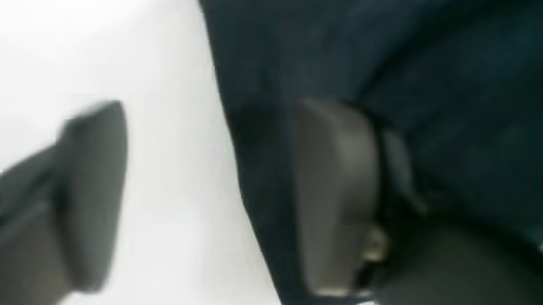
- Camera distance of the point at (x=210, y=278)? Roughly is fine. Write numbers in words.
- six inches
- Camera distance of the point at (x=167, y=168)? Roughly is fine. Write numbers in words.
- six inches
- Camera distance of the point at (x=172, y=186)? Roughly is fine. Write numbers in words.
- six inches
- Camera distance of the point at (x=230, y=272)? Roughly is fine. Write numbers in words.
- six inches
